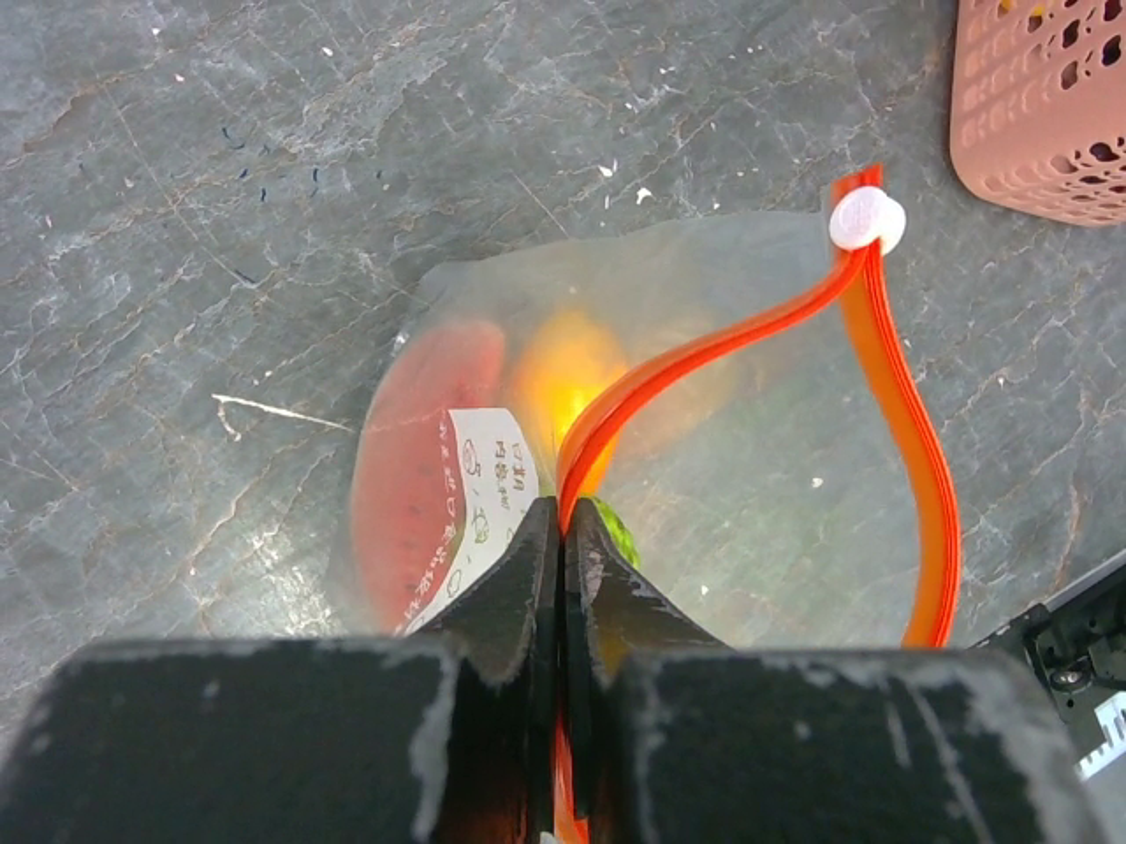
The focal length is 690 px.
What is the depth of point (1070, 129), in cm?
37.7
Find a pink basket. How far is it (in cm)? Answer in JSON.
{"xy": [1038, 109], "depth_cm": 39.1}
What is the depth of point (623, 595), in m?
0.091
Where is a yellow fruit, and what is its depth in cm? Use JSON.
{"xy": [572, 359], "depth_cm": 37.8}
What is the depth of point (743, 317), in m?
0.408
